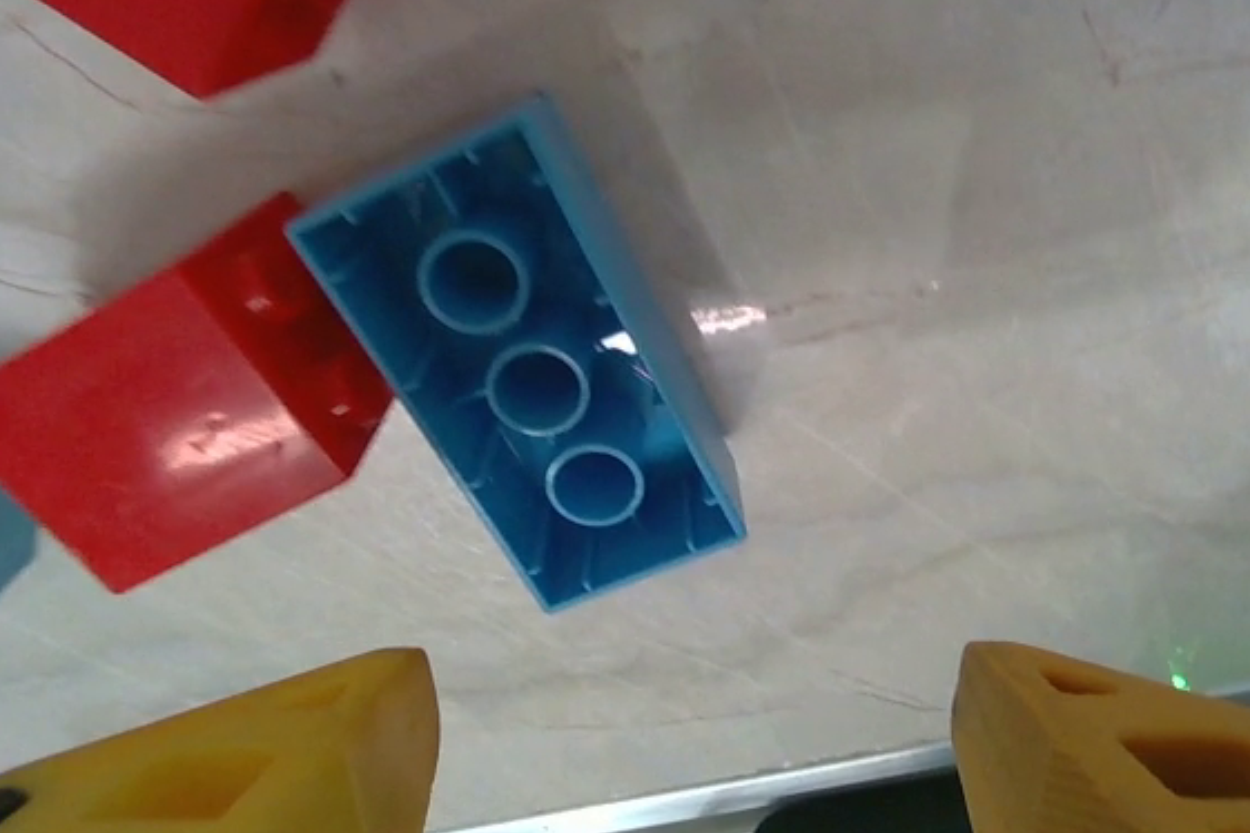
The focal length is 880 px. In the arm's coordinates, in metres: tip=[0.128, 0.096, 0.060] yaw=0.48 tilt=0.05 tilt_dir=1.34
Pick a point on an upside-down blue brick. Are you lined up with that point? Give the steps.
Upside-down blue brick: at (522, 386)
Where the gripper would land: (682, 522)
Error right in the image ≈ -0.021 m
Error up in the image ≈ 0.021 m
Image right, in the arm's axes = (cos(yaw), sin(yaw)) = (cos(0.48), sin(0.48)) = (0.887, 0.462)
Image up, in the arm's axes = (-sin(yaw), cos(yaw)) = (-0.462, 0.887)
Move = error right · image right + error up · image up = -0.021 · (0.887, 0.462) + 0.021 · (-0.462, 0.887) = (-0.028, 0.009) m
Target = tip + move = (0.128, 0.096) + (-0.028, 0.009) = (0.100, 0.105) m
Distance to move = √((-0.028)² + 0.009²) = 0.029 m
Lined up (within 0.02 m)? 0.029 ≥ 0.02, so no
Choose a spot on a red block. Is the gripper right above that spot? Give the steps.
Red block: at (165, 395)
Where the gripper would land: (682, 522)
Error right in the image ≈ -0.060 m
Error up in the image ≈ 0.026 m
Image right, in the arm's axes = (cos(yaw), sin(yaw)) = (cos(0.48), sin(0.48)) = (0.887, 0.462)
Image up, in the arm's axes = (-sin(yaw), cos(yaw)) = (-0.462, 0.887)
Move = error right · image right + error up · image up = -0.060 · (0.887, 0.462) + 0.026 · (-0.462, 0.887) = (-0.065, -0.005) m
Target = tip + move = (0.128, 0.096) + (-0.065, -0.005) = (0.063, 0.091) m
Distance to move = √((-0.065)² + (-0.005)²) = 0.065 m
Lined up (within 0.02 m)? 0.065 ≥ 0.02, so no
